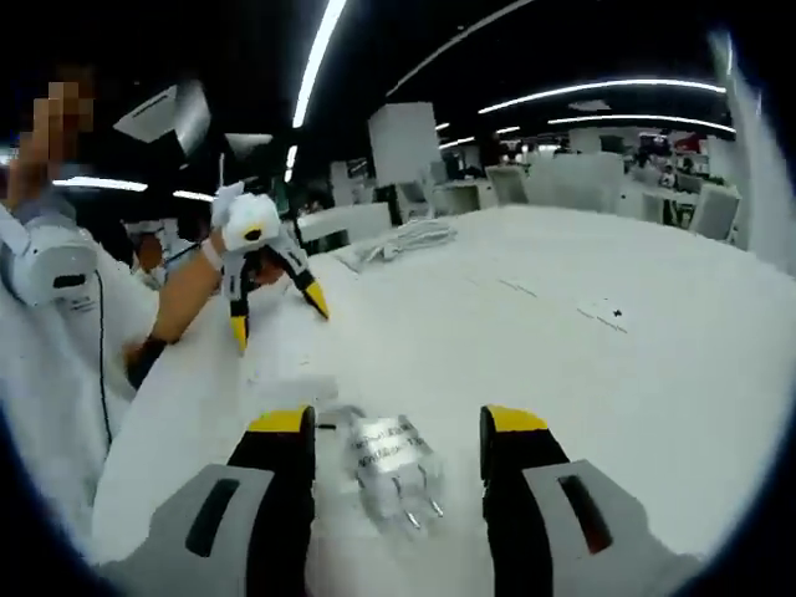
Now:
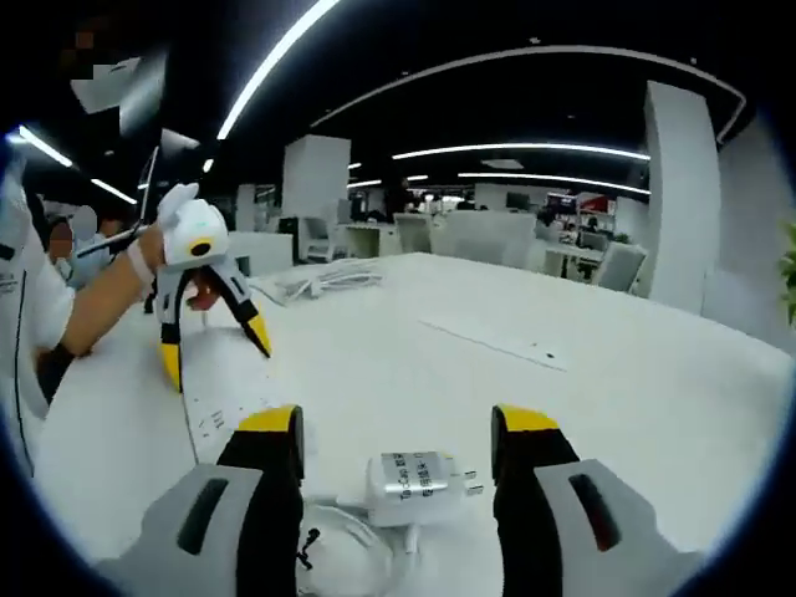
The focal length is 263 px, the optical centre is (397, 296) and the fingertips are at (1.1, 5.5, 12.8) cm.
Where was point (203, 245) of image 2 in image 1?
[254, 231]
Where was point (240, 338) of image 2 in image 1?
[304, 305]
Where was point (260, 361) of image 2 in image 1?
[320, 323]
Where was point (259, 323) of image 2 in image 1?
[316, 290]
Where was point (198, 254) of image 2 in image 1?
[252, 239]
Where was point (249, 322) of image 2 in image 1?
[307, 290]
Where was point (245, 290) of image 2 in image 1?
[303, 262]
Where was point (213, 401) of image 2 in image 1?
[269, 360]
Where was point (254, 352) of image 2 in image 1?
[315, 315]
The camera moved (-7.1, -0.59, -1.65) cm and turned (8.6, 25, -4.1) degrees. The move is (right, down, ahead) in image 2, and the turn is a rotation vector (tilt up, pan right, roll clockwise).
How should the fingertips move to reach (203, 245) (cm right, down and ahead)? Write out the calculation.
Match in image 1: (254, 231)
Lens distortion: too large to triangulate
Estimated depth ~ 20.9 cm
Right of the camera ~ -19.5 cm
Down from the camera ~ -5.1 cm
From the fingertips = (right, down, depth) - fingertips = (-19.5, -5.1, 20.9) - (1.1, 5.5, 12.8) = (-20.6, -10.6, 8.1) cm
Would closing now pinch that exact spot? no
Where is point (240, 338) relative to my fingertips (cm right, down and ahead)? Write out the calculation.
Match in image 1: (304, 305)
Lens distortion: too large to triangulate
Estimated depth ~ 27.0 cm
Right of the camera ~ -18.6 cm
Down from the camera ~ 5.0 cm
From the fingertips = (right, down, depth) - fingertips = (-18.6, 5.0, 27.0) - (1.1, 5.5, 12.8) = (-19.7, -0.5, 14.2) cm
Would closing now pinch that exact spot? no
